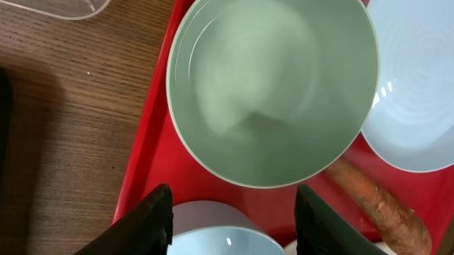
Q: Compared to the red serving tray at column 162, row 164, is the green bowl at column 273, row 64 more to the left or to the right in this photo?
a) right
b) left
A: a
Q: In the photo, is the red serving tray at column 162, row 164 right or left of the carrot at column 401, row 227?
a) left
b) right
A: a
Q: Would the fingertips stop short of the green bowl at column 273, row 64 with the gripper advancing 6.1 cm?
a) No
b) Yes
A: b
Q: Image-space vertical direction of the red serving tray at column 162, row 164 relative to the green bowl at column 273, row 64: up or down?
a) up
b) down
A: b
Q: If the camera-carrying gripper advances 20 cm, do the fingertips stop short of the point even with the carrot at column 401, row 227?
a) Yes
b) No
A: b
